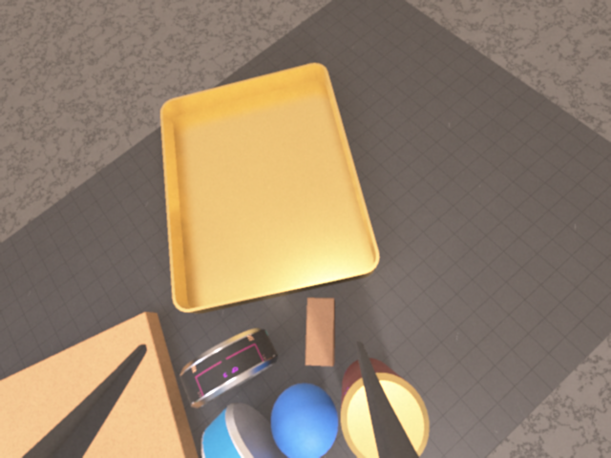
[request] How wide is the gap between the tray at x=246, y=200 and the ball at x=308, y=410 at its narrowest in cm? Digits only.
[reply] 8.7
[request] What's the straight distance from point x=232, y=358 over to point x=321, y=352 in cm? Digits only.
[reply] 8.2
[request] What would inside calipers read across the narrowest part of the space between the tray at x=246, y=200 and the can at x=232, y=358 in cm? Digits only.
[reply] 3.1
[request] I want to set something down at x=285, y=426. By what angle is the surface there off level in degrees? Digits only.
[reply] 25
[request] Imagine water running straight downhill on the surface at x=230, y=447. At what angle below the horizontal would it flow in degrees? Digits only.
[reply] 22
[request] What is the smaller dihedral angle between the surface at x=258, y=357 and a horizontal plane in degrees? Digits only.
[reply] 52
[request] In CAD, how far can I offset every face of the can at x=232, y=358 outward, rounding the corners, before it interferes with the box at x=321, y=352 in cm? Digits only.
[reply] 2.6
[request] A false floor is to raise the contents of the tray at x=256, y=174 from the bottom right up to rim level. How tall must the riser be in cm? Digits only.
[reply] 2.7
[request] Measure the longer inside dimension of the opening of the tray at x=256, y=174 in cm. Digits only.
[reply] 26.9
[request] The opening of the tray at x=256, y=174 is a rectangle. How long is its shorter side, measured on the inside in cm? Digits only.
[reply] 21.4
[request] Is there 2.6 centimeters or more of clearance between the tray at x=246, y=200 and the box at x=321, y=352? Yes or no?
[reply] No
